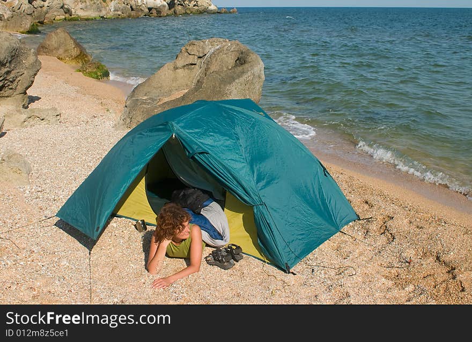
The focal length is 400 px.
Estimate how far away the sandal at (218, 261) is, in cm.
547.7
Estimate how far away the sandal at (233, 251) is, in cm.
561.3
